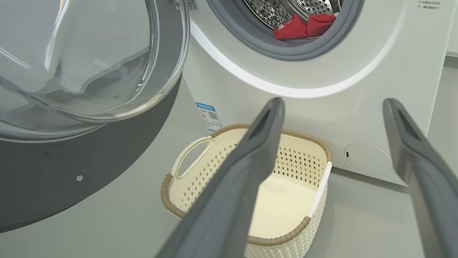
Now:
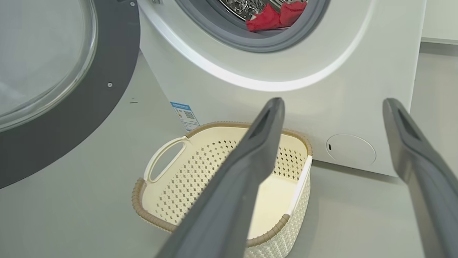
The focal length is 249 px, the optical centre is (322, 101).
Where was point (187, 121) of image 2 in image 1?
[210, 121]
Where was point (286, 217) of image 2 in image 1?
[308, 220]
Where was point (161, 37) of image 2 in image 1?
[194, 40]
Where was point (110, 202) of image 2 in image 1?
[133, 194]
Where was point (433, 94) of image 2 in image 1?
[449, 108]
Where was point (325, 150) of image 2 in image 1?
[343, 157]
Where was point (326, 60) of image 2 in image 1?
[350, 71]
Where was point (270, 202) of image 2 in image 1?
[288, 205]
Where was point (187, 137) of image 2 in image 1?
[212, 137]
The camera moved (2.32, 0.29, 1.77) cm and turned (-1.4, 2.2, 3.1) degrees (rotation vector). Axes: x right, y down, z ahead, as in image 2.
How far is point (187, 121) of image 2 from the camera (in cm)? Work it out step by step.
Match in image 1: (210, 121)
Lens distortion: small
Without the rotation = (210, 121) rotated by (1.4, -2.2, -3.1) degrees = (200, 122)
Parallax in x = 200 − 187 = 13 px
Pixels from centre = 200 − 322 = -122 px
Depth = (focal length × move right − pixels from centre × move ahead) / parallax = (249 × 2.32 − (-122) × 1.77) / 13 = (577.68 − (-215.94)) / 13 = 793.62 / 13 = 61.0 cm
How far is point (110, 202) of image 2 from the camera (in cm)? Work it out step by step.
Match in image 1: (133, 194)
Lens distortion: too large to triangulate
Depth by eye ≈ 53.4 cm
